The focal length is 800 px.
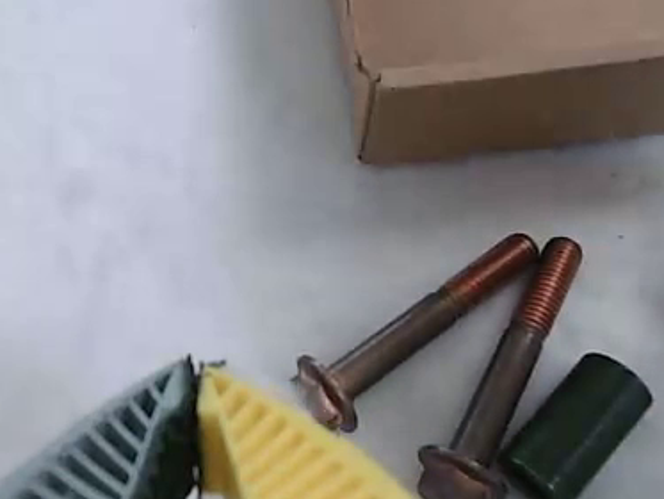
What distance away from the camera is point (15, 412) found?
0.645 ft

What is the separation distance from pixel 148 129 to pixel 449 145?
0.282 ft

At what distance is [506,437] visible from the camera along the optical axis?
0.659ft

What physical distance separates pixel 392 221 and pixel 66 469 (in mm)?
138

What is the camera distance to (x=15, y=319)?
206mm

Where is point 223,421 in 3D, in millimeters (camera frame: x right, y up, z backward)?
(-16, -25, -116)

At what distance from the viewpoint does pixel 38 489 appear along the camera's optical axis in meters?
0.095

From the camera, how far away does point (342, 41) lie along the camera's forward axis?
9.39 inches

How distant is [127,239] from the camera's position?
0.710 ft

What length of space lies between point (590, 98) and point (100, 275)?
134mm

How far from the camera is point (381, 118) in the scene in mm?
204

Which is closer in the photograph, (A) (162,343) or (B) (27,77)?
(A) (162,343)

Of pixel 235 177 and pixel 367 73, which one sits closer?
pixel 367 73

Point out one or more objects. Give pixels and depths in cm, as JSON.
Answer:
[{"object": "bolt", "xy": [419, 328], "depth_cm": 20.5}, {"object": "loose sleeve", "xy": [579, 432], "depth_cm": 18.9}]

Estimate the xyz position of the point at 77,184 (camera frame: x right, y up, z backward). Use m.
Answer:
(-0.072, 0.018, -0.222)

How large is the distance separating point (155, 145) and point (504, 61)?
0.099 m

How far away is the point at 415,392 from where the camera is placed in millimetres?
205

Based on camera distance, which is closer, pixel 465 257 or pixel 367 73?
pixel 367 73
